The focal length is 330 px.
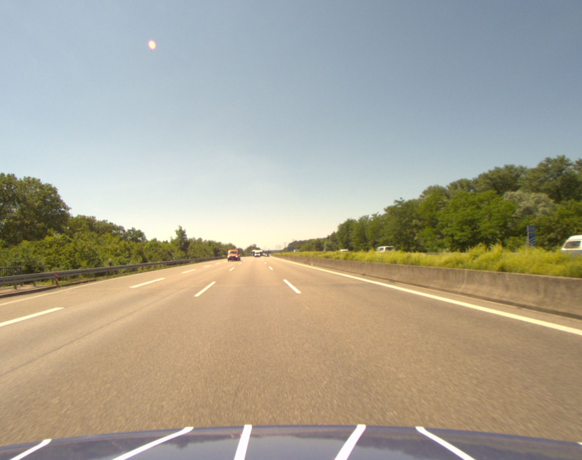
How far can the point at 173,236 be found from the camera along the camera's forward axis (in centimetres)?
6719

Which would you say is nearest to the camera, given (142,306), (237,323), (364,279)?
(237,323)

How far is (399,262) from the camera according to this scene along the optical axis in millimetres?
17398

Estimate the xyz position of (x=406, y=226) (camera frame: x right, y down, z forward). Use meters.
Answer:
(22.89, -0.44, 72.53)

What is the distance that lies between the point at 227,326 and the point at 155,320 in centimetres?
218

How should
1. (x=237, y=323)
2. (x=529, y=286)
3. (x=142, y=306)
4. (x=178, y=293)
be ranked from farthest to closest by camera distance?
1. (x=178, y=293)
2. (x=142, y=306)
3. (x=529, y=286)
4. (x=237, y=323)

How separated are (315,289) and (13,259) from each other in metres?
17.1

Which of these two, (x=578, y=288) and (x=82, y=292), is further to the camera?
(x=82, y=292)

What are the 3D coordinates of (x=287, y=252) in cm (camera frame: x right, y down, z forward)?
(-151, 543, 7865)

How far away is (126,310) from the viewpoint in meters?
9.60

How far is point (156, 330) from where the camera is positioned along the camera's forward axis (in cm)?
693

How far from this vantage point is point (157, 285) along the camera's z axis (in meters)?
16.9

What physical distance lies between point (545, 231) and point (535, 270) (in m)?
37.3

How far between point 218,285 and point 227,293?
135 inches

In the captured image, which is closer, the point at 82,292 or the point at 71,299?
the point at 71,299

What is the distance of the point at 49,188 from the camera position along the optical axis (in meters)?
59.6

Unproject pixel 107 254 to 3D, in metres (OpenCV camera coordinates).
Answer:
(-17.41, 2.28, 29.51)

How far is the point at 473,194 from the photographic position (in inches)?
2191

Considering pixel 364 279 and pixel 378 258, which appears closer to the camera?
pixel 364 279

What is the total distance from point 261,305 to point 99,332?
4802mm

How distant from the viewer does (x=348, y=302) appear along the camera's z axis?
35.0ft

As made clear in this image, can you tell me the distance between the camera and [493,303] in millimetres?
10119

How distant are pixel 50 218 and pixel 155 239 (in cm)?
2320
